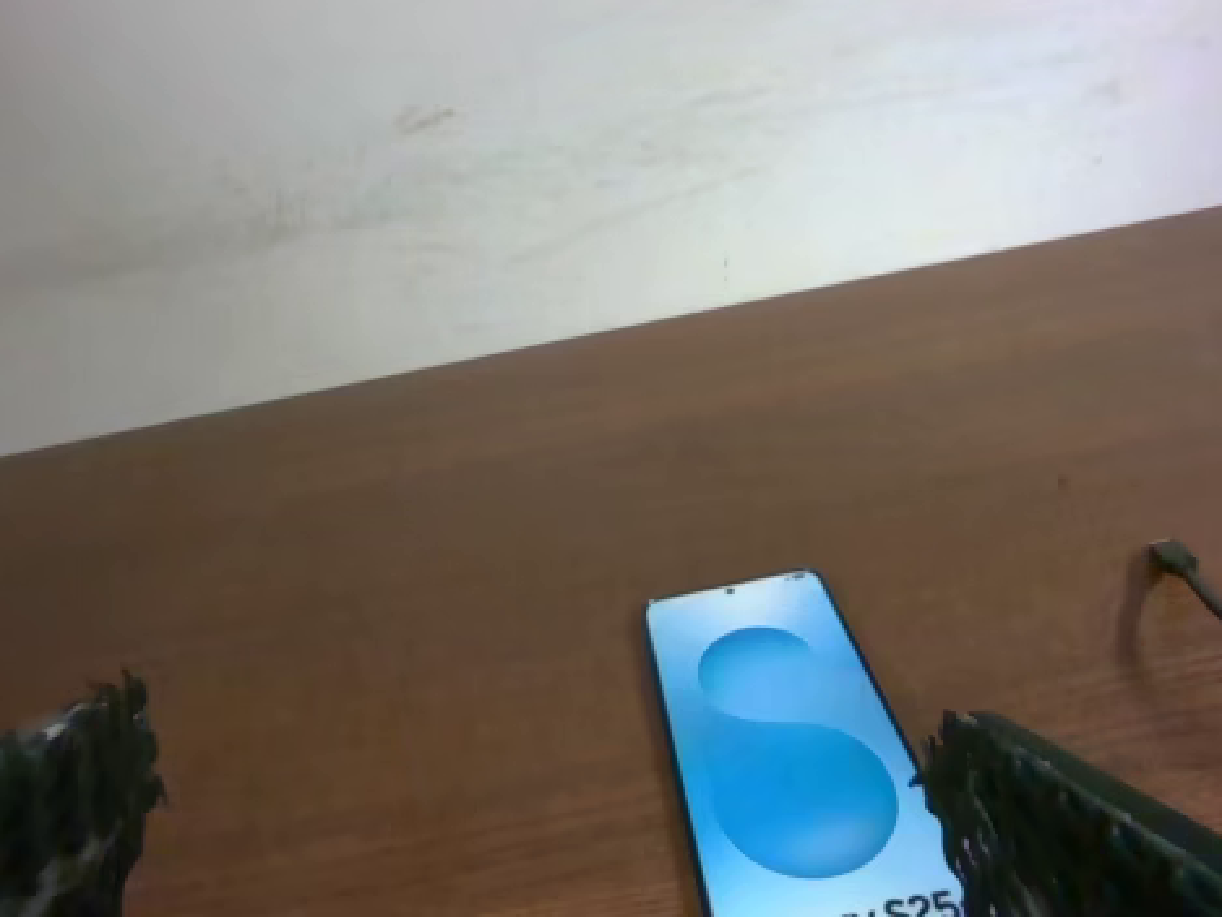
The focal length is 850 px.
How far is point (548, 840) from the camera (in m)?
0.279
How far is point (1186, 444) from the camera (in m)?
0.387
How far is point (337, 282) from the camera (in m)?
0.603
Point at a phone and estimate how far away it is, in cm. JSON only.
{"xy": [814, 827], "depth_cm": 25.8}
